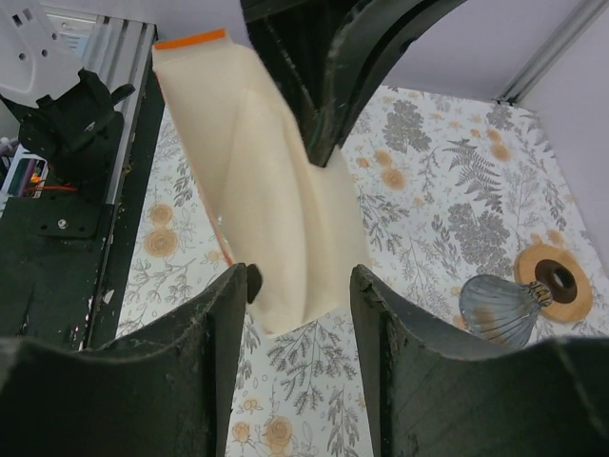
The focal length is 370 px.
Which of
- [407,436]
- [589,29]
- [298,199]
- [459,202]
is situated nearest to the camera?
[407,436]

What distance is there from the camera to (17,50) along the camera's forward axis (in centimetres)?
30.0

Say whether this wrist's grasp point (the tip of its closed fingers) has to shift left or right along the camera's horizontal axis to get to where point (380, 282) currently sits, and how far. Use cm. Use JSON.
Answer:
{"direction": "right", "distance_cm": 2.7}

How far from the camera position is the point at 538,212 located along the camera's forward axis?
0.620 meters

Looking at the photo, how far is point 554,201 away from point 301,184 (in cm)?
60.9

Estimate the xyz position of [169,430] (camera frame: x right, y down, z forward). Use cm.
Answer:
(-2.4, 3.6, 6.6)

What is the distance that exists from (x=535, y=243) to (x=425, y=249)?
7.82 inches

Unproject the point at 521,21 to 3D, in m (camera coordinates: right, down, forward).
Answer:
(0.392, -0.373, 0.660)

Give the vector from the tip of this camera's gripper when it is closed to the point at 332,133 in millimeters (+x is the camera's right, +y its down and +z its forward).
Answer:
(16, -64, 30)

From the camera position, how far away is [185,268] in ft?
1.475

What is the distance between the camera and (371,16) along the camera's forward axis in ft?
0.379

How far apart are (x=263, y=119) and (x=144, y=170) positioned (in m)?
0.332

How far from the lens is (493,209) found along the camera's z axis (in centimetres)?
60.2

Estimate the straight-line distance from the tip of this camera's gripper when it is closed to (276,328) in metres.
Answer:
0.087

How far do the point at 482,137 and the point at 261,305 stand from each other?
2.024ft

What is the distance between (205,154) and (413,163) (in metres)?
0.446

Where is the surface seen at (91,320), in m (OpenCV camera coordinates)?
(-0.229, 0.098, 0.401)

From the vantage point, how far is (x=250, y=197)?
24.7cm

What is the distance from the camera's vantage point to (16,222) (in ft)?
1.392

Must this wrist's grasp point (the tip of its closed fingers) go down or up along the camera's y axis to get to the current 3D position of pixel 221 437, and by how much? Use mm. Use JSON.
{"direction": "down", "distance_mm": 40}

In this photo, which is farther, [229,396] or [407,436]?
[229,396]

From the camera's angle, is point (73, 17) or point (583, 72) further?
point (583, 72)

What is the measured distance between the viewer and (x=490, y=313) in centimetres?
50.5

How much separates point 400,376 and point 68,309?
42.4 cm

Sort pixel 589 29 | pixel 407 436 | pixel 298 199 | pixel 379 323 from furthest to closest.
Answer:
1. pixel 589 29
2. pixel 298 199
3. pixel 379 323
4. pixel 407 436

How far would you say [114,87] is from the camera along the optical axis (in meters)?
0.550

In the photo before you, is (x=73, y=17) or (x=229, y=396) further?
(x=73, y=17)
